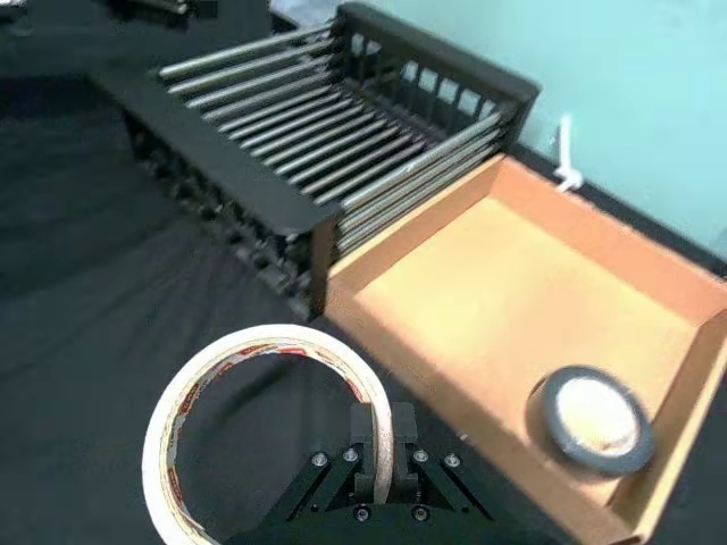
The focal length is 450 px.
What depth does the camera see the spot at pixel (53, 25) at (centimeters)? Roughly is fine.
52 centimeters or so.
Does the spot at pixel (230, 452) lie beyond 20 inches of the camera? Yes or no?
No
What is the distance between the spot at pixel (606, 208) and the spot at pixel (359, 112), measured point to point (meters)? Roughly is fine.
That's roughly 0.25 meters.
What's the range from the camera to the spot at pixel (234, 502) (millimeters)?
I'd estimate 214 millimeters.
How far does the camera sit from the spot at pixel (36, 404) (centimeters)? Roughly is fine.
Estimated at 23 centimeters.
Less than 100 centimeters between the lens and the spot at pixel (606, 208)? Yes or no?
Yes
